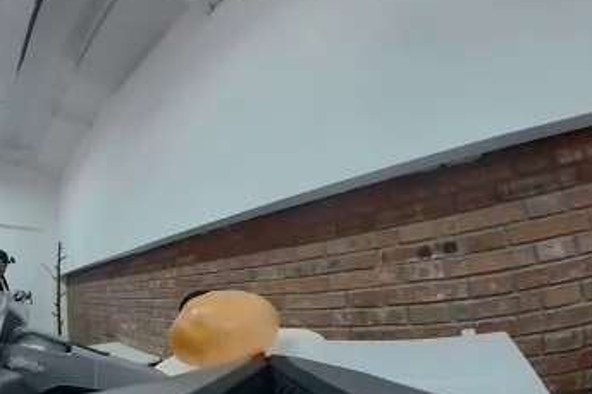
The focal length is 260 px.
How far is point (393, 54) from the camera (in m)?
0.639
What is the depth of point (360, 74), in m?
0.702
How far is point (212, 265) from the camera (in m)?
1.226
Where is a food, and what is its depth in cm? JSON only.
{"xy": [222, 326], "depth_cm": 18.8}
